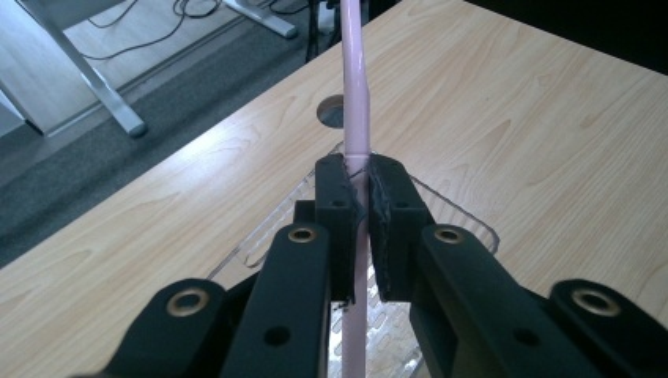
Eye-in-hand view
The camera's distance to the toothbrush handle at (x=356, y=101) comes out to 9.6 centimetres.
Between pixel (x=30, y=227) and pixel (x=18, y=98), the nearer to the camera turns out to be pixel (x=30, y=227).
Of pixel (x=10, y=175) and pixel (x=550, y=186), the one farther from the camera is pixel (x=10, y=175).
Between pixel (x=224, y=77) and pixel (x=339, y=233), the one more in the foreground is pixel (x=339, y=233).
